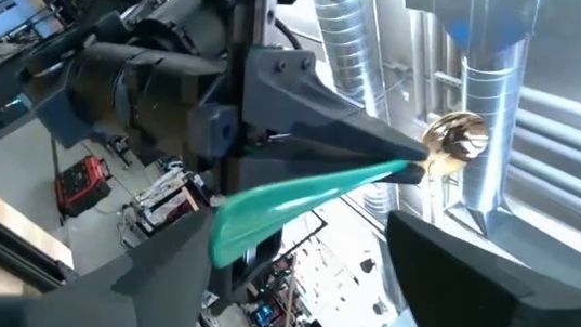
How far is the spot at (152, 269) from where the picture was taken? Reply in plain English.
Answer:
The depth of the spot at (152, 269) is 65 mm.
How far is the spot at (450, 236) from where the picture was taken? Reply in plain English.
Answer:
The depth of the spot at (450, 236) is 88 mm.
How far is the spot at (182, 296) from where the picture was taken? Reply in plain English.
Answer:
The depth of the spot at (182, 296) is 77 mm.
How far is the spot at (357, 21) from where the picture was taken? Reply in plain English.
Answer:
The depth of the spot at (357, 21) is 2877 mm.
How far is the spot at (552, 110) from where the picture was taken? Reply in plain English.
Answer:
The depth of the spot at (552, 110) is 2166 mm.
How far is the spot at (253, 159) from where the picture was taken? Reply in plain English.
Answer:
The depth of the spot at (253, 159) is 149 mm.
